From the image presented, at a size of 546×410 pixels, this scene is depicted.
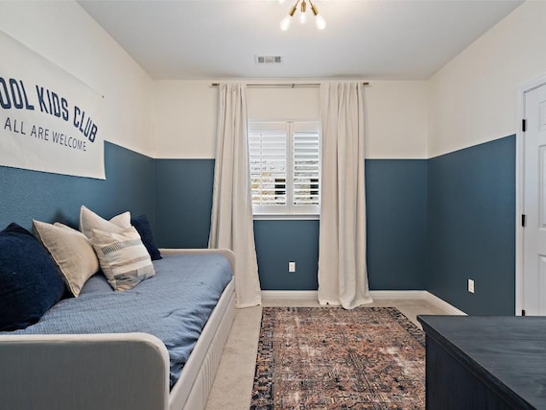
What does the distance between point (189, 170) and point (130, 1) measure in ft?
6.17

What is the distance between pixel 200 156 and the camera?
3.91 meters

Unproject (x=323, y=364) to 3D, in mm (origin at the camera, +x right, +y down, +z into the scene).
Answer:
(366, 1144, 2293)

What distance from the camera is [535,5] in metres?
2.24

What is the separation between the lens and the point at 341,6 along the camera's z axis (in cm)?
240

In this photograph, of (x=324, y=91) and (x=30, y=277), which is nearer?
(x=30, y=277)

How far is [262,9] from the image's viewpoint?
2.44 meters

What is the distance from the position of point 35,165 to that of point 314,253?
113 inches

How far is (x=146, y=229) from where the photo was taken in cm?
293

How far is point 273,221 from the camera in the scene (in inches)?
154

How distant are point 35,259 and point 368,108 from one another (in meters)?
3.59

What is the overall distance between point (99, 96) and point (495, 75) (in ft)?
10.9

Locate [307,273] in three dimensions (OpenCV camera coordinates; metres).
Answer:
(0.42, 0.83, 3.91)

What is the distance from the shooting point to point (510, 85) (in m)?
2.52

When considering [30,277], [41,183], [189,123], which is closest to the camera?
[30,277]

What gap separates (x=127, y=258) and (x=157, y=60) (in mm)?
2240

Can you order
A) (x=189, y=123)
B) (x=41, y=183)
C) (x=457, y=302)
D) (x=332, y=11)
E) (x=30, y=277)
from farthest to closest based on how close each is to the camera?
(x=189, y=123)
(x=457, y=302)
(x=332, y=11)
(x=41, y=183)
(x=30, y=277)

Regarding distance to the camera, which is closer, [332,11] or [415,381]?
[415,381]

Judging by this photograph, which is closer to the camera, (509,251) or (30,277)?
(30,277)

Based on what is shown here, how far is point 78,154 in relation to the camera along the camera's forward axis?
7.77 feet

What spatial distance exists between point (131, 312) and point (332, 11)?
2493 mm

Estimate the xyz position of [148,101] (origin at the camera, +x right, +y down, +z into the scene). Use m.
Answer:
(-1.46, -1.22, 3.77)

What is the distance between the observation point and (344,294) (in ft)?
12.1
